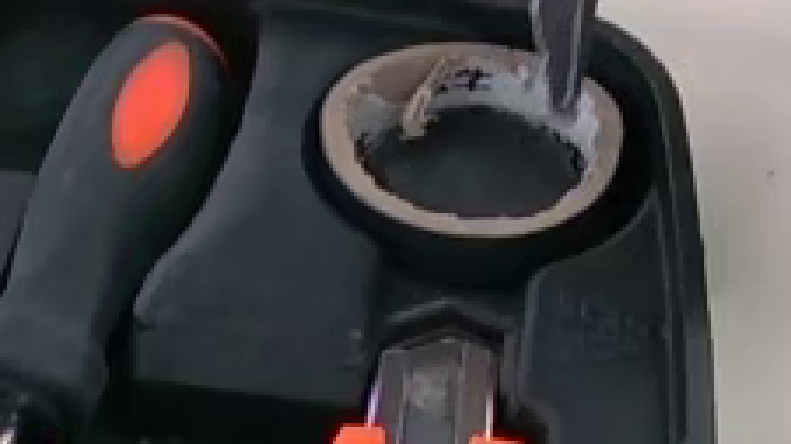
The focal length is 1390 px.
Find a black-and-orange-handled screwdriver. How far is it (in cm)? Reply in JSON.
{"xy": [127, 162], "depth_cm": 21.8}
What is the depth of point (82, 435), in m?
0.198
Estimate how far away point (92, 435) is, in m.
0.201
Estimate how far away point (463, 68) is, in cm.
24.2
